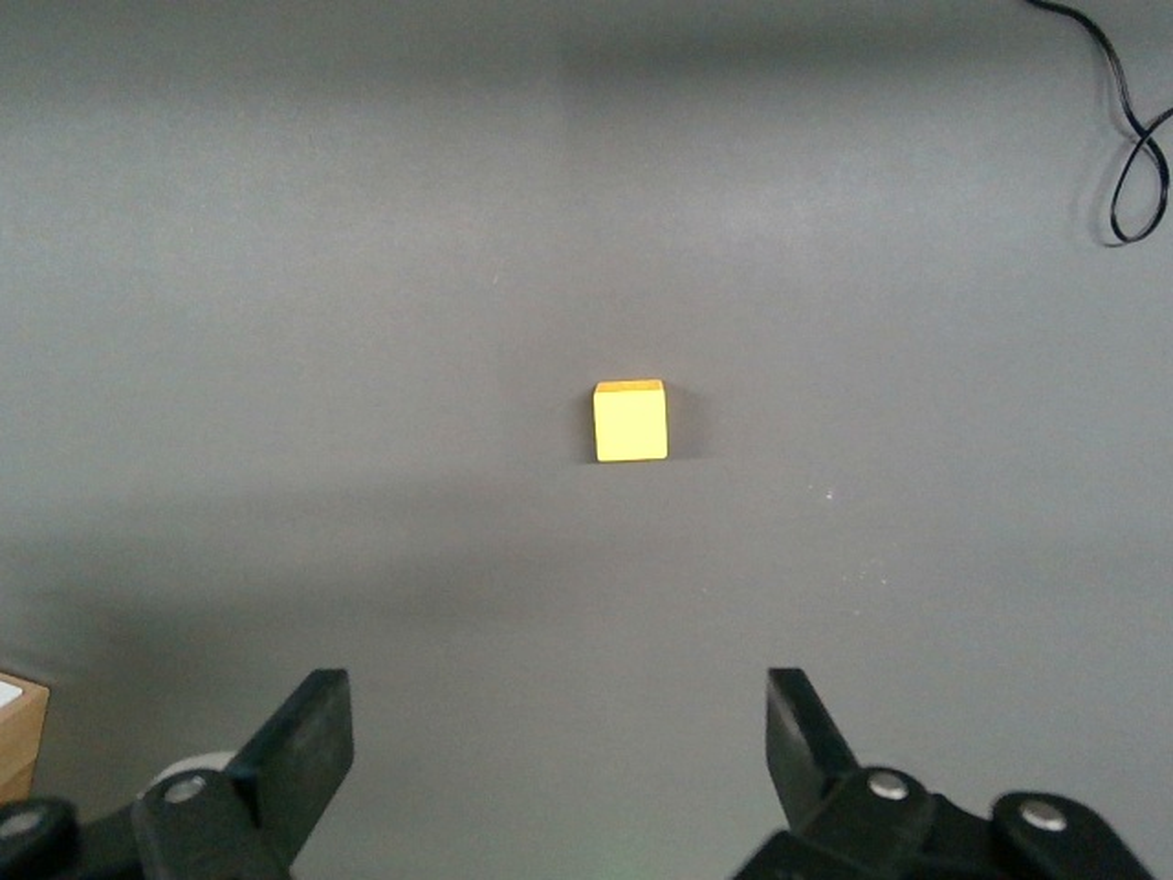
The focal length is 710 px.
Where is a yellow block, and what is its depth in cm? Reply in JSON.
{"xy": [629, 422], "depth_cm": 50.2}
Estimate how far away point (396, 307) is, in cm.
54.6
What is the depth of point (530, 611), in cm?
59.6
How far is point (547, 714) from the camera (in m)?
0.617
